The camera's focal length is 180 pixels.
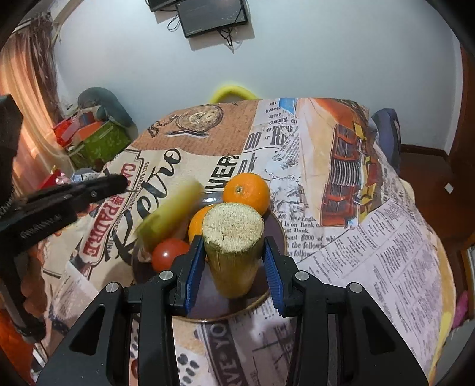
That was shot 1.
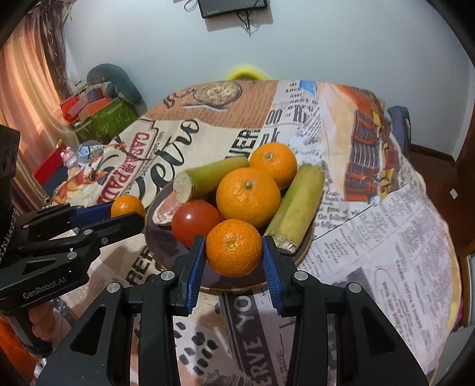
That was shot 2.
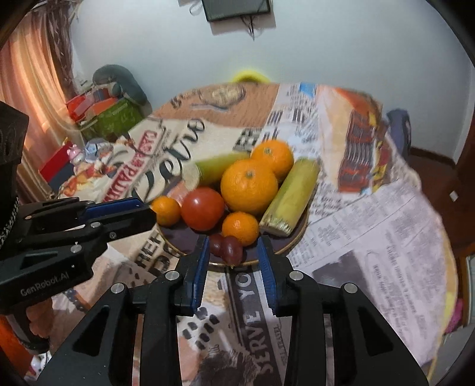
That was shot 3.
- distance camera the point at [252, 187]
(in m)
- I'd say 0.192 m.
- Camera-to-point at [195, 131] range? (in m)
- Somewhere near 0.374 m.
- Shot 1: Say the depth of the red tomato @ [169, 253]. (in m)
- It's roughly 0.173 m from the lens.
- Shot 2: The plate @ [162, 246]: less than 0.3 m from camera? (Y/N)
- Y
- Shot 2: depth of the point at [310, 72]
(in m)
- Roughly 0.877 m.
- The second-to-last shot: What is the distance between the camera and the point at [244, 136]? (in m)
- Roughly 0.333 m from the viewpoint.
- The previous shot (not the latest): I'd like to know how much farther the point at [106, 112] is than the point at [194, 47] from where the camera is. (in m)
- The gap is 0.152 m.
